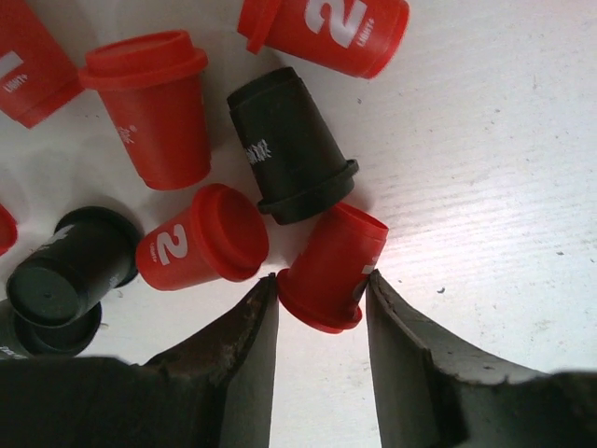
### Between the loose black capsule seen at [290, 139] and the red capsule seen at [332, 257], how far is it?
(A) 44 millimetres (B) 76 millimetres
A

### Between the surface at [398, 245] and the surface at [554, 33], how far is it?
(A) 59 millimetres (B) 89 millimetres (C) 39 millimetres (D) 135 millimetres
B

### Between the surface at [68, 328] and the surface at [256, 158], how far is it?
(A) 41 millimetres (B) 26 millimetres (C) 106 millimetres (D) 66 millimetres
C

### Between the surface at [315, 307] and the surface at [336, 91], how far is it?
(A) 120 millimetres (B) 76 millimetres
B

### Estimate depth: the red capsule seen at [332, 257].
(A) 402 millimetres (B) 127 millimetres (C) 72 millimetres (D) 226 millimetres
B

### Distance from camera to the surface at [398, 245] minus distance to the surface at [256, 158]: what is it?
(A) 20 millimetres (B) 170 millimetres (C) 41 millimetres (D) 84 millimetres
C

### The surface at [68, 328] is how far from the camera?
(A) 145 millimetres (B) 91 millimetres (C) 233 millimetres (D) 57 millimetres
A

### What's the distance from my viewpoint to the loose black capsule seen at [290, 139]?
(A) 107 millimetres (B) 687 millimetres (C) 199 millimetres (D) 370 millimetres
A

